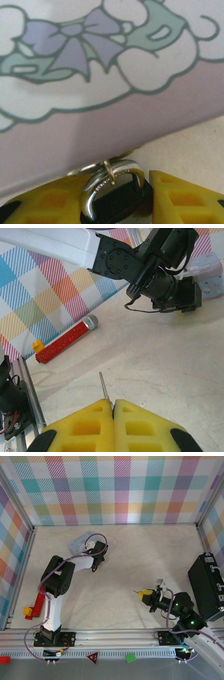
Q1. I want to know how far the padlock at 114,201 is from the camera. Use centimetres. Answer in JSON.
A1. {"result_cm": 7.7}

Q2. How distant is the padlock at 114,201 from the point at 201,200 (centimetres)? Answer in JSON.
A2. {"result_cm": 3.4}

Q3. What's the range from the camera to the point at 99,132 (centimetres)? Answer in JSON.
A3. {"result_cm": 4.6}

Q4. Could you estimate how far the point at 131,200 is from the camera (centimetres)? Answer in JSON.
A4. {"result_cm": 7.8}

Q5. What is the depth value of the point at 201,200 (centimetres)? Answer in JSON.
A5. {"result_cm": 6.4}

